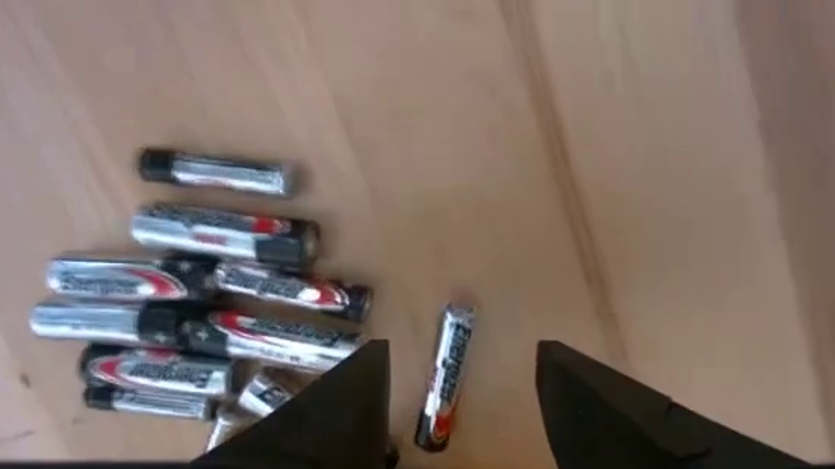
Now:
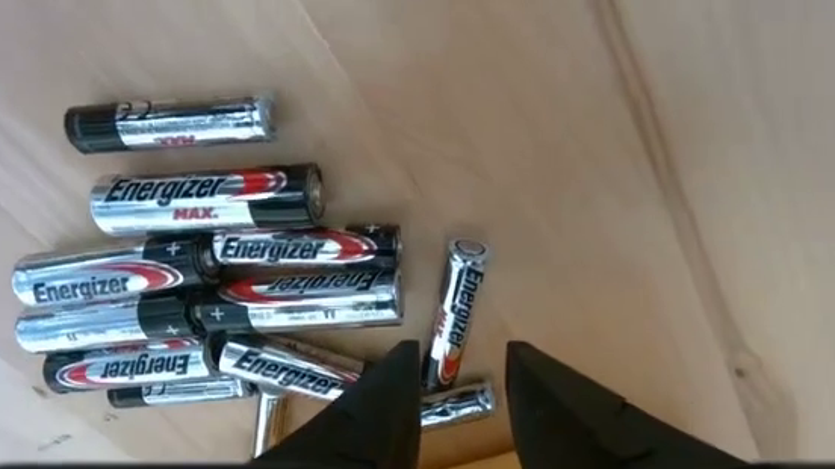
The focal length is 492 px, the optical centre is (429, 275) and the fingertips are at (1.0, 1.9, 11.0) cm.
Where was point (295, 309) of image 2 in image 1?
[268, 345]
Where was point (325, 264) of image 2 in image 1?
[304, 306]
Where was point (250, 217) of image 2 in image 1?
[253, 251]
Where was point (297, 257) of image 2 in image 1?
[281, 294]
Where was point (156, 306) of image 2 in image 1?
[155, 314]
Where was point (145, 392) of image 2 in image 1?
[117, 396]
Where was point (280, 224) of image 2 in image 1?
[275, 263]
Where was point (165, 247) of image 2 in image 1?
[179, 263]
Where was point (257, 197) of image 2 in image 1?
[263, 236]
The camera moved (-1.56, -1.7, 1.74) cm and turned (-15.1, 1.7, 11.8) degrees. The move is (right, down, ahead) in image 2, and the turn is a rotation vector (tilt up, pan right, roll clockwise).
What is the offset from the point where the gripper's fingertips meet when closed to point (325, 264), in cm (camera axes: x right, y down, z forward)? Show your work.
In image 1: (304, 306)
Lens distortion: small
With the camera's turn undone = (304, 306) rotated by (15.1, -1.7, -11.8) degrees = (283, 203)
Parallax in y = 203 - 264 = -61 px
Pixels from centre = 203 - 275 = -72 px
Depth = (focal length * move down - pixels from centre * move ahead) / parallax = (492 * (-1.7) - (-72) * 1.74) / (-61) = (-836.4 - (-125.28)) / (-61) = -711.12 / (-61) = 11.7 cm
Right of the camera = (x - centre x) * depth / focal length = (325 - 429) * 11.7 / 492 = -2.5 cm
Down from the camera = (y - centre y) * depth / focal length = (264 - 275) * 11.7 / 492 = -0.3 cm
Offset = (right, down, depth) - fingertips = (-2.5, -0.3, 11.7) - (1.0, 1.9, 11.0) = (-3.5, -2.2, 0.7) cm
Would the fingertips close on that exact spot? no
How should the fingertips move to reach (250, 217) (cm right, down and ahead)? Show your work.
In image 1: (253, 251)
Lens distortion: small
With the camera's turn undone = (253, 251) rotated by (15.1, -1.7, -11.8) degrees = (214, 157)
Parallax in y = 157 - 217 = -60 px
Pixels from centre = 157 - 275 = -118 px
Depth = (focal length * move down - pixels from centre * move ahead) / parallax = (492 * (-1.7) - (-118) * 1.74) / (-60) = (-836.4 - (-205.32)) / (-60) = -631.08 / (-60) = 10.5 cm
Right of the camera = (x - centre x) * depth / focal length = (250 - 429) * 10.5 / 492 = -3.8 cm
Down from the camera = (y - centre y) * depth / focal length = (217 - 275) * 10.5 / 492 = -1.2 cm
Offset = (right, down, depth) - fingertips = (-3.8, -1.2, 10.5) - (1.0, 1.9, 11.0) = (-4.8, -3.1, -0.5) cm
Would the fingertips close on that exact spot? no
